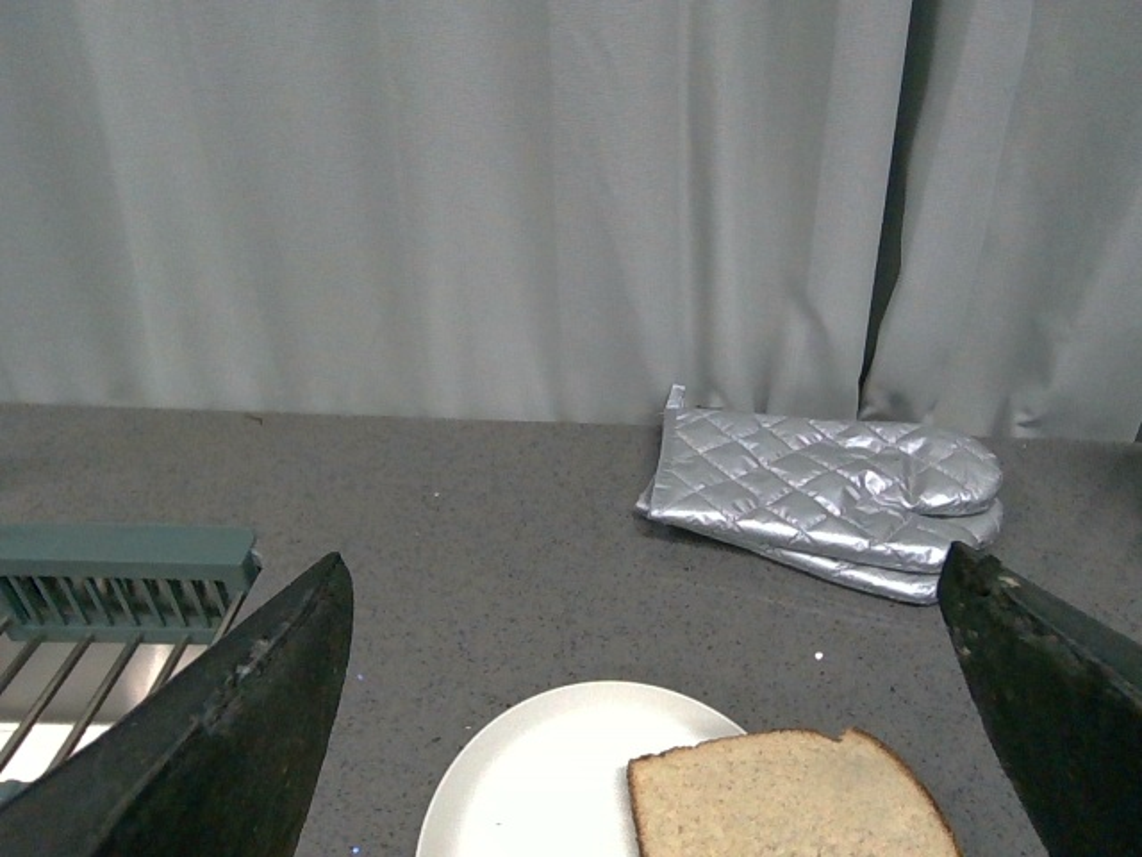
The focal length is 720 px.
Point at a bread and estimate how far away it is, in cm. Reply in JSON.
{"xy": [786, 800], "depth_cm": 32.6}
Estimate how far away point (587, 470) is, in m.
0.587
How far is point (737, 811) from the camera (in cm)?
32.5
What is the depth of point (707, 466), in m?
0.537
